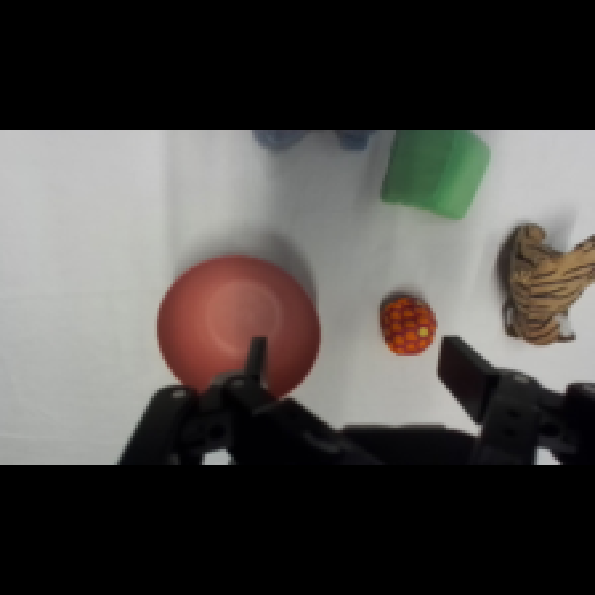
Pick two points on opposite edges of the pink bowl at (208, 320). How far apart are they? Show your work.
Physical size ~ 17.4 cm
Edges: (161, 320), (320, 331)
Size in pixels = sqrt((320 - 161)**2 + (331 - 320)**2) = 159 px
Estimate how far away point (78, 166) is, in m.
0.347
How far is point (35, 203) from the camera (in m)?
0.357
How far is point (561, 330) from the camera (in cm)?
35.4
